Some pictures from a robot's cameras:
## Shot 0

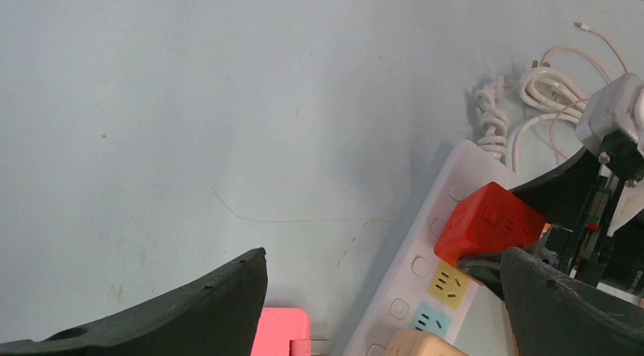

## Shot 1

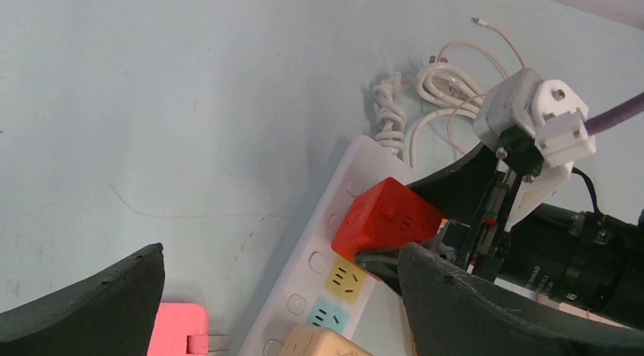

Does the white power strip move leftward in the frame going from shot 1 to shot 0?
no

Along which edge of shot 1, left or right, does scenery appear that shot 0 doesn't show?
right

